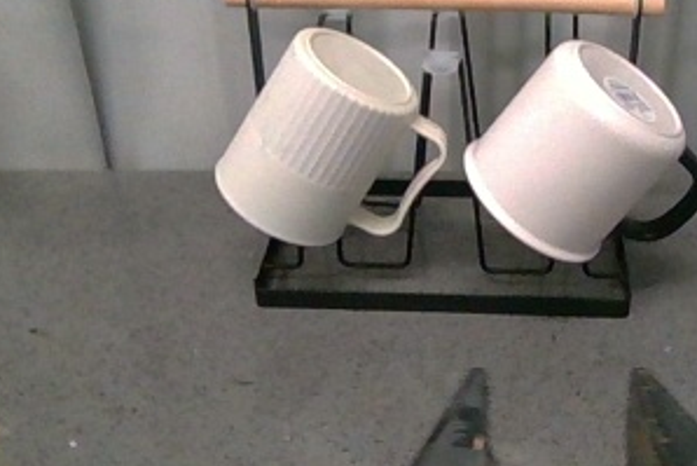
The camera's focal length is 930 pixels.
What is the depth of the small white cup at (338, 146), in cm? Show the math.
Physical span: about 11.6 cm
Edges: (281, 238), (392, 62)
Span in the image = sqrt((392 - 281)^2 + (238 - 62)^2) = 208 px
Distance from the camera = focal length * physical span / span in the image = 930 * 11.6 / 208 = 51.9 cm
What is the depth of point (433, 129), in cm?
52.0
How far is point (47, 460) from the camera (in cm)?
46.0
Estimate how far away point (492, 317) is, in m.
0.559
